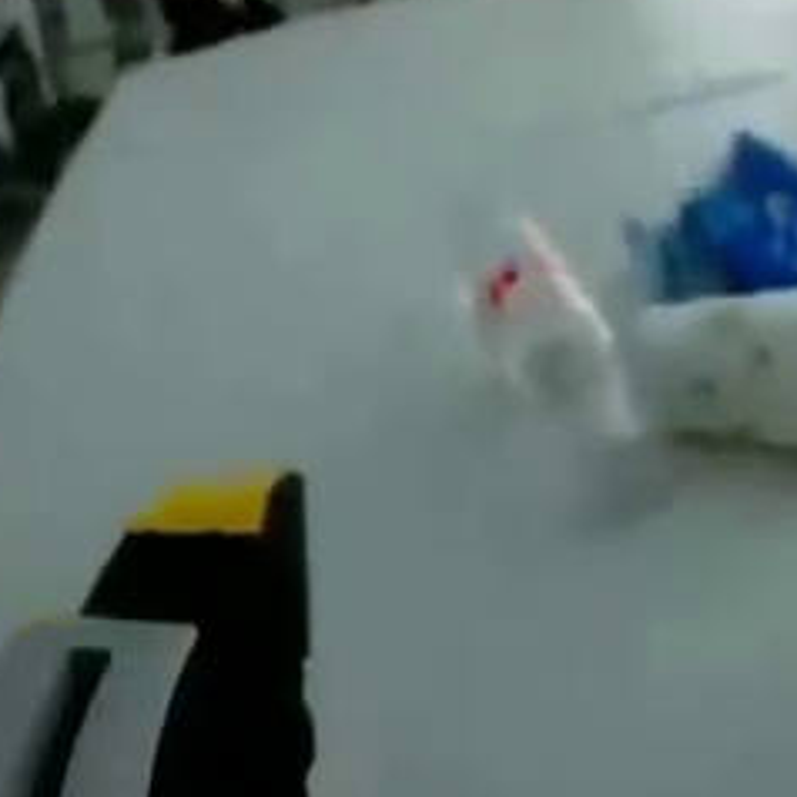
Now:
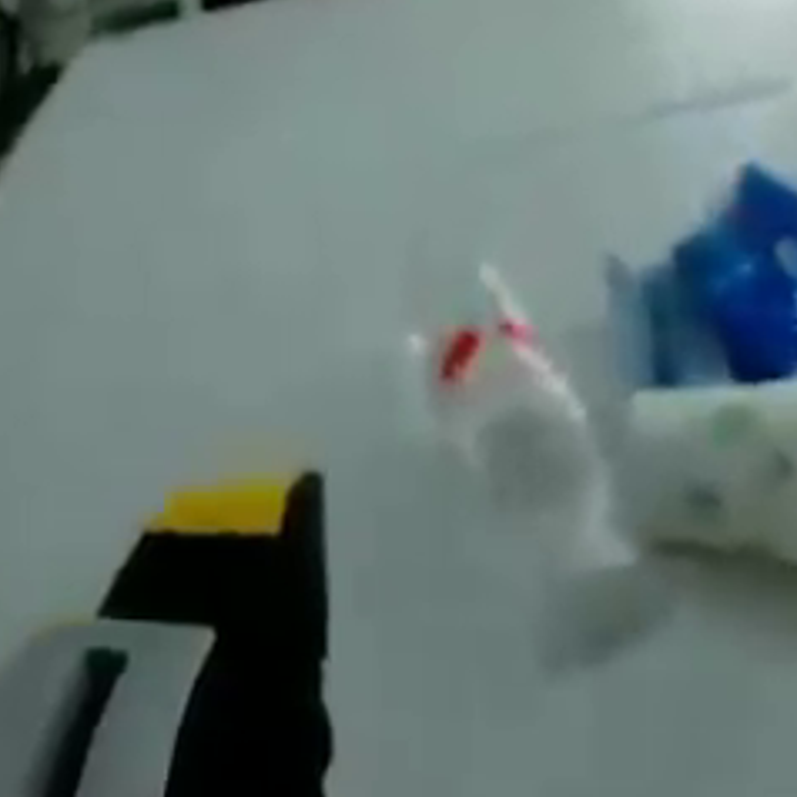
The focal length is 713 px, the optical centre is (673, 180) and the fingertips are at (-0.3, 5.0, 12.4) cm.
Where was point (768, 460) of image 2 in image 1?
[750, 352]
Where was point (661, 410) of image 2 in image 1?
[667, 318]
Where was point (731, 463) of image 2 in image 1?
[722, 356]
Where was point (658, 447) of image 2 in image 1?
[664, 347]
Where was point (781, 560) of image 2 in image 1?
[767, 442]
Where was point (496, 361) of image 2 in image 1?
[534, 286]
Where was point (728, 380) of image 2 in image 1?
[721, 293]
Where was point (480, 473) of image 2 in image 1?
[520, 388]
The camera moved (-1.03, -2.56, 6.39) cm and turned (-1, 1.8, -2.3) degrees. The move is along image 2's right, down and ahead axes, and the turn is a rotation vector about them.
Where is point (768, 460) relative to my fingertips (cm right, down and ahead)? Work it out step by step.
Match in image 1: (750, 352)
Lens distortion: too large to triangulate
Estimated depth ≈ 21.2 cm
Right of the camera ≈ 3.0 cm
Down from the camera ≈ 8.9 cm
From the fingertips = (right, down, depth) - fingertips = (3.0, 8.9, 21.2) - (-0.3, 5.0, 12.4) = (3.3, 3.9, 8.8) cm
Between the fingers? no
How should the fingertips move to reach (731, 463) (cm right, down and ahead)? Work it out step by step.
Match in image 1: (722, 356)
Lens distortion: too large to triangulate
Estimated depth ≈ 21.3 cm
Right of the camera ≈ 1.8 cm
Down from the camera ≈ 9.0 cm
From the fingertips = (right, down, depth) - fingertips = (1.8, 9.0, 21.3) - (-0.3, 5.0, 12.4) = (2.1, 4.0, 8.9) cm
Between the fingers? no
